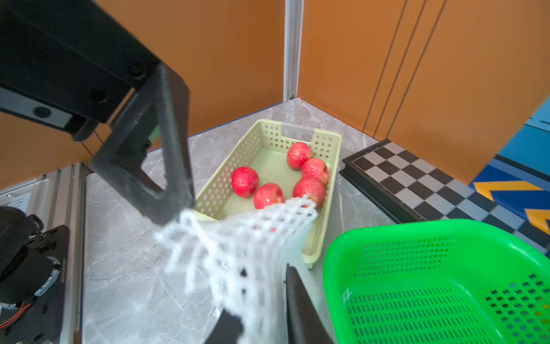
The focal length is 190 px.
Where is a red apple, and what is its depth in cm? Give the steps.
Position in the image: (245, 179)
Edges: (231, 182), (259, 182)
Size in pixels = 259 − 231 = 28 px
True size ≈ 5.9 cm
Depth = focal length × true size ÷ size in pixels = 190 × 5.9 ÷ 28 = 40.0 cm
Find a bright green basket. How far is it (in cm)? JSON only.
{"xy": [447, 281], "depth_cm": 29.8}
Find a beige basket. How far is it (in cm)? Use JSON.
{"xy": [258, 152], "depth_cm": 53.3}
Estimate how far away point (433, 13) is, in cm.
39.2
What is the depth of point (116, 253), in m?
0.346
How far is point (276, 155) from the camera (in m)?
0.527
